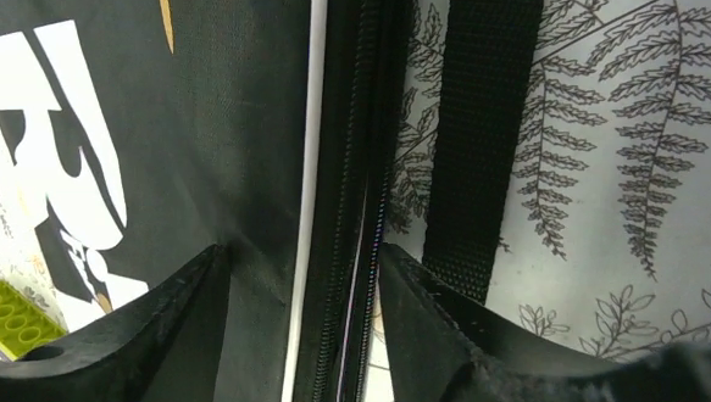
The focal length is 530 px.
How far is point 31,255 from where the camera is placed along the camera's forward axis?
30.7cm

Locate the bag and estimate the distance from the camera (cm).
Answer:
(234,52), 12.8 cm

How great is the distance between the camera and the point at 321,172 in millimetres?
130

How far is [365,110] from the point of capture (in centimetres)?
12.6

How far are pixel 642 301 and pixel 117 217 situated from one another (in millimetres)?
164

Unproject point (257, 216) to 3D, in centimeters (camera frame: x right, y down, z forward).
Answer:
(-2.7, 0.4, 14.4)

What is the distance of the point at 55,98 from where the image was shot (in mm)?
179

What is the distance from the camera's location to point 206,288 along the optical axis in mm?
114

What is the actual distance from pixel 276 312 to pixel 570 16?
4.18 inches

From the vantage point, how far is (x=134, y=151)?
0.544 ft

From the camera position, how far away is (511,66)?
0.116 metres

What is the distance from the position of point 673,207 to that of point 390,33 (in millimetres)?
69

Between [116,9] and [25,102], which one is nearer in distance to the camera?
[116,9]

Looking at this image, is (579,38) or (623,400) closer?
(623,400)

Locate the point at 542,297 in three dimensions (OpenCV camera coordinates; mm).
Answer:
(45, 24, 135)

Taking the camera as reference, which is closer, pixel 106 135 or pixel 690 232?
pixel 690 232

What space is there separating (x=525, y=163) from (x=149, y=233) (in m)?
0.125

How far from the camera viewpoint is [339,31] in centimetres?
11.5
